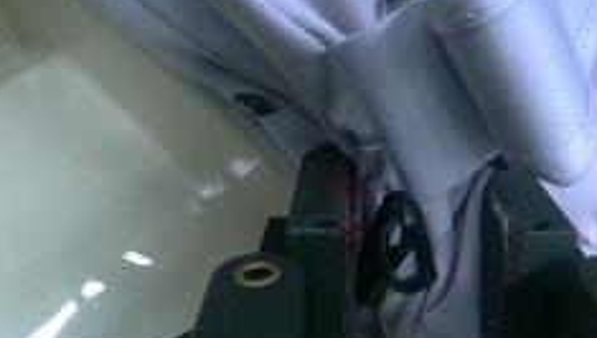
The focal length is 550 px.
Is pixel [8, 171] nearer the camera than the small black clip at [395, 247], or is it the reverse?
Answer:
small black clip at [395, 247]
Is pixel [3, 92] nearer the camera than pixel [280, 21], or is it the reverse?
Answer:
pixel [280, 21]
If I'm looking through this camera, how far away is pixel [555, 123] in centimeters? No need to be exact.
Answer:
7
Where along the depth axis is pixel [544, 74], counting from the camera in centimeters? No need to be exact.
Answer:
7
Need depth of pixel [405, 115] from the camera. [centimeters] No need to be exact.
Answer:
8
